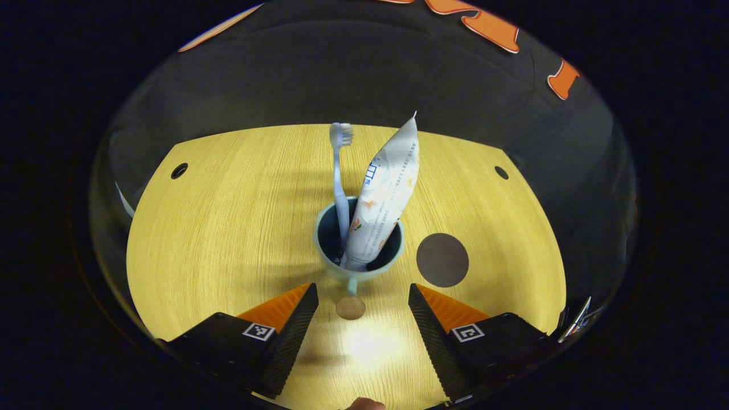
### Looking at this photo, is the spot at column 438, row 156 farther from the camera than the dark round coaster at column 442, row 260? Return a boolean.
True

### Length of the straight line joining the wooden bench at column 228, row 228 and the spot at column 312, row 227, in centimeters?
About 15.0 centimeters

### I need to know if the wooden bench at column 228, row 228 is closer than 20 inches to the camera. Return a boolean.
True

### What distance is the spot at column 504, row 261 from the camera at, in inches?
About 10.9 inches

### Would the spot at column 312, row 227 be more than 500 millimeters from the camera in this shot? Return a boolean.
False

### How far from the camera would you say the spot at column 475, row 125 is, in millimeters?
About 418 millimeters

